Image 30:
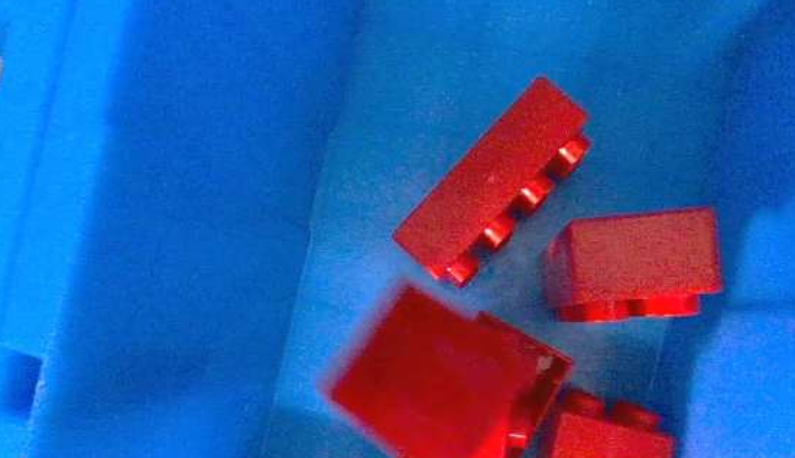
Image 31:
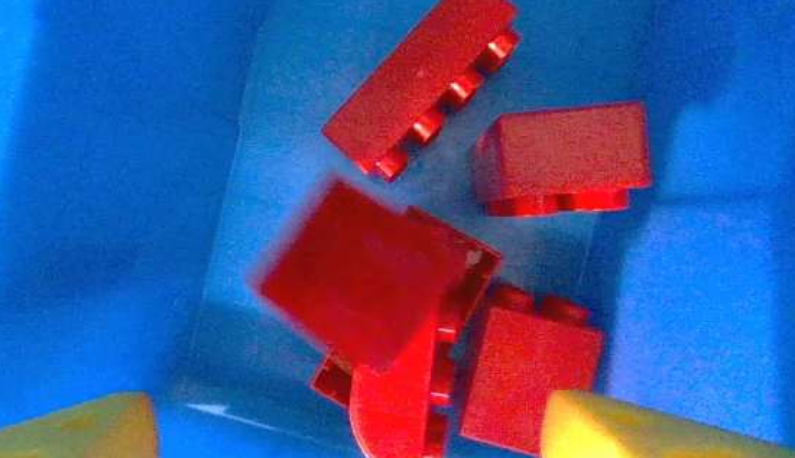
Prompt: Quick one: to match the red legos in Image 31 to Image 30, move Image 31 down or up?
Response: down

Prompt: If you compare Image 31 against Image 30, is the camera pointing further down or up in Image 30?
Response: up

